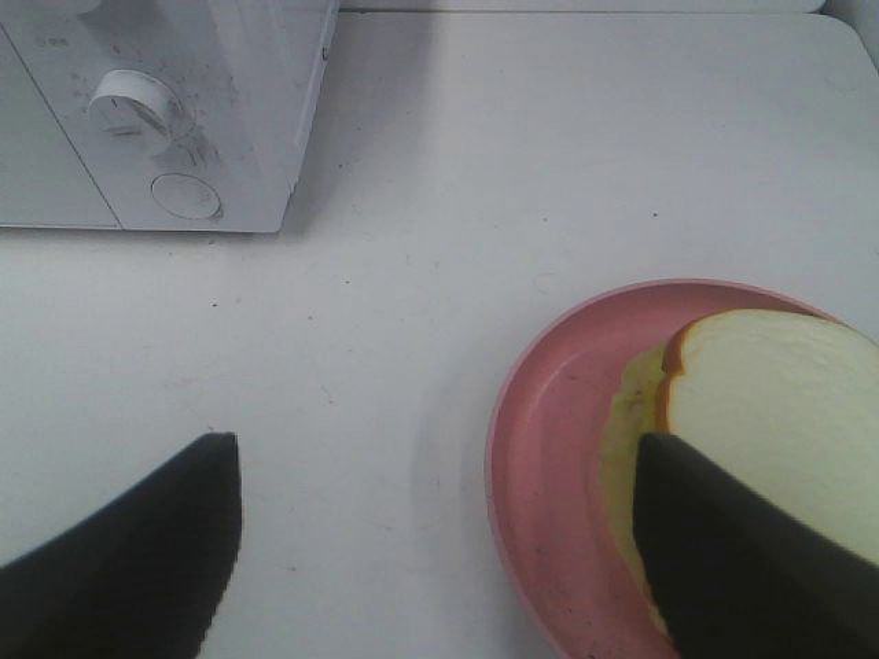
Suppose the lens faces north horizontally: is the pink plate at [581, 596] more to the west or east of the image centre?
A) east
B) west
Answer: A)
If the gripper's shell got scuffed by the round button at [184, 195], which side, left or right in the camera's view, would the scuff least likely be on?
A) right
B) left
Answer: A)
